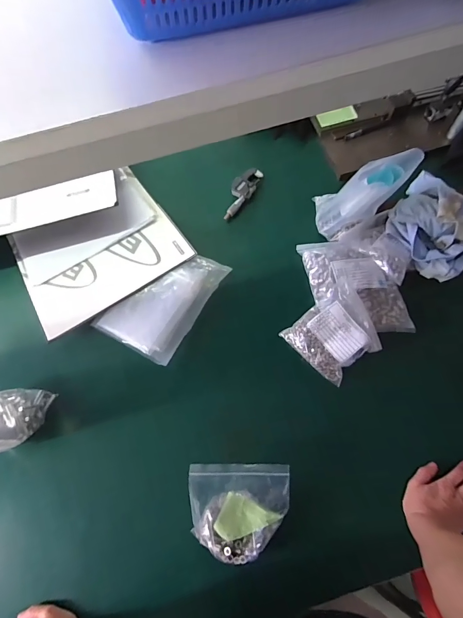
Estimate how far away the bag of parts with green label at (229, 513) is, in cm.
50.8
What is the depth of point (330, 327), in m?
0.592
